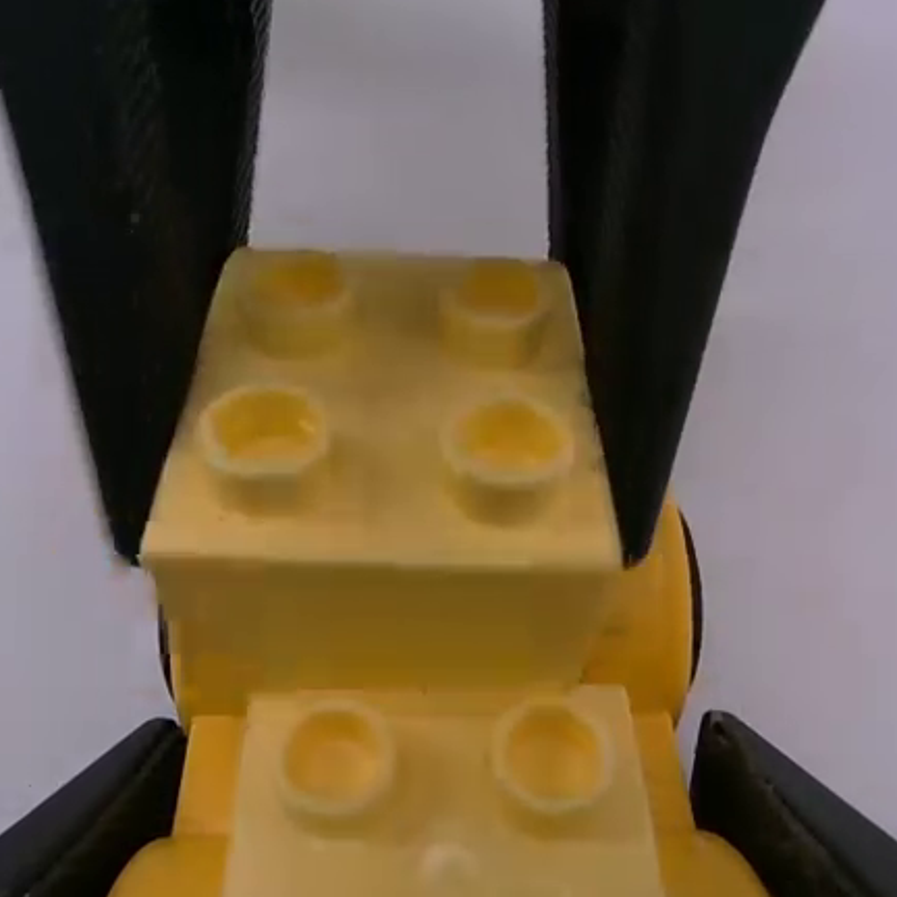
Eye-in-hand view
The light yellow block at pixel (459,823) within 20 millimetres of the fingers' ends? Yes or no?
Answer:
no
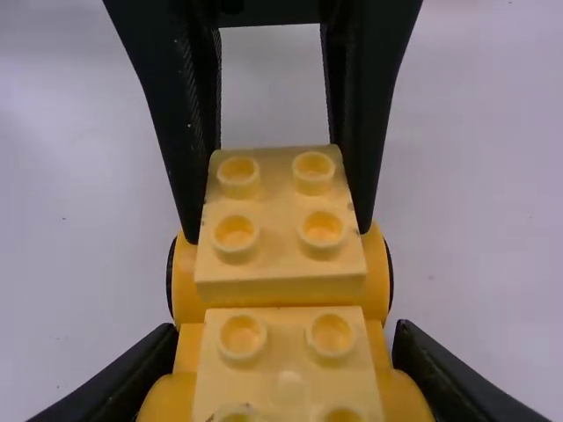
The light yellow block at pixel (276,364) within 20 millimetres of the fingers' ends? Yes or no?
Answer:
no
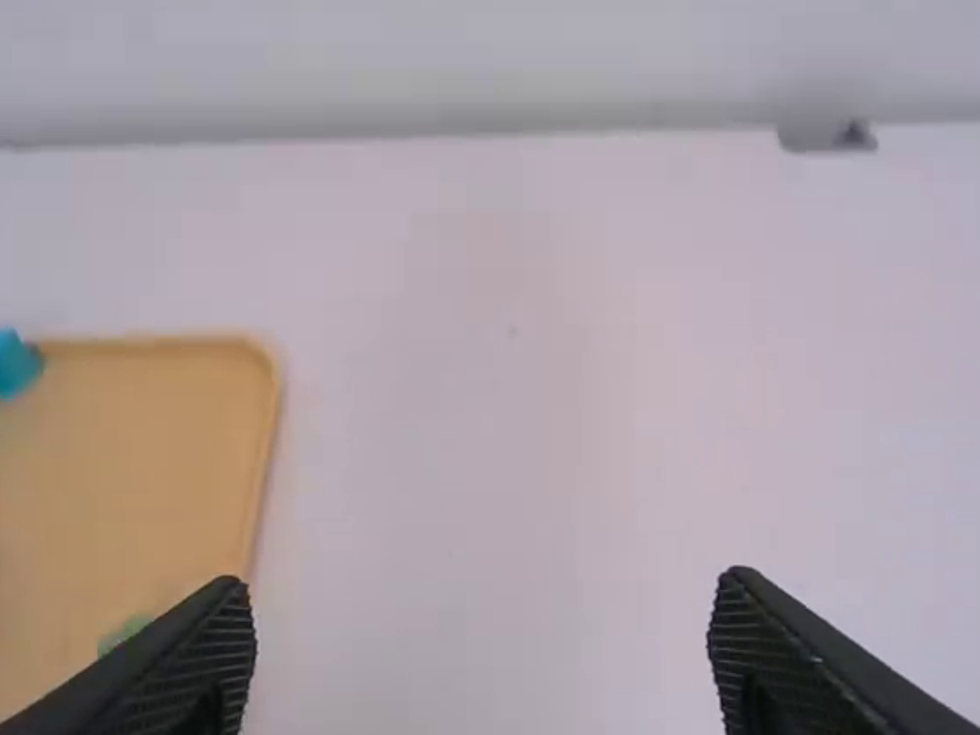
The tan wooden tray at pixel (105,495) within 630 millimetres of the fingers' ends? Yes or no?
Answer:
yes
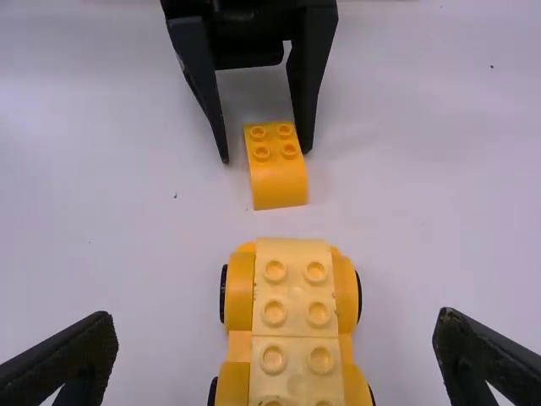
The yellow block at pixel (279,178) within 40 millimetres of the fingers' ends? Yes or no?
Answer:
no
